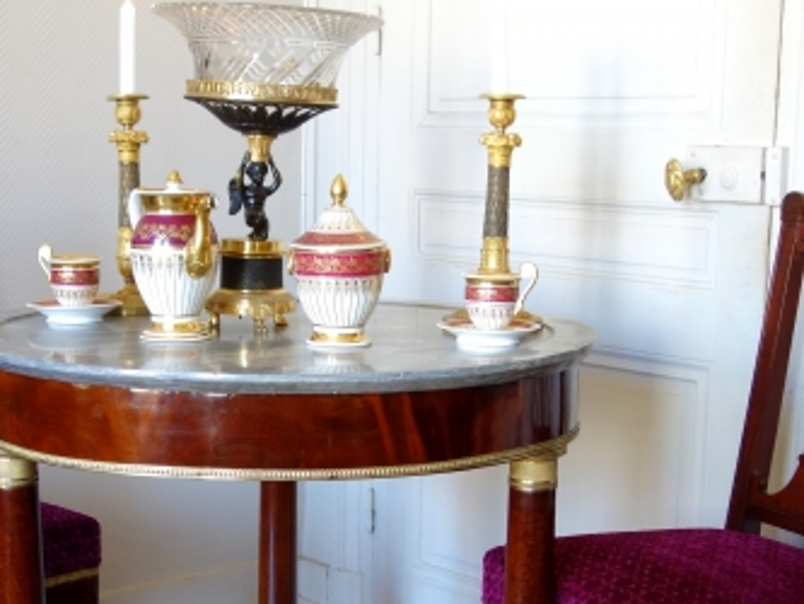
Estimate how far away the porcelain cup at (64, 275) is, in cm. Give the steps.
Edges: (38, 262), (100, 262)
Real span ~ 8.7 cm
Span in the image = 100 - 38 = 62 px
Focal length ~ 1490 px
Depth = focal length * real span / span in the image = 1490 * 8.7 / 62 = 209.1 cm
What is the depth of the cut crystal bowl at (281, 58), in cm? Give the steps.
Edges: (154, 12), (381, 22)
Real span ~ 31.8 cm
Span in the image = sqrt((381 - 154)**2 + (22 - 12)**2) = 227 px
Depth = focal length * real span / span in the image = 1490 * 31.8 / 227 = 208.7 cm
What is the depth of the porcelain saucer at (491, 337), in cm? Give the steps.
Edges: (438, 324), (543, 327)
Real span ~ 13.7 cm
Span in the image = sqrt((543 - 438)**2 + (327 - 324)**2) = 105 px
Depth = focal length * real span / span in the image = 1490 * 13.7 / 105 = 194.4 cm
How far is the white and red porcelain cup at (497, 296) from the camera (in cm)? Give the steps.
Edges: (465, 281), (537, 281)
Real span ~ 9.4 cm
Span in the image = 537 - 465 = 72 px
Depth = focal length * real span / span in the image = 1490 * 9.4 / 72 = 194.5 cm
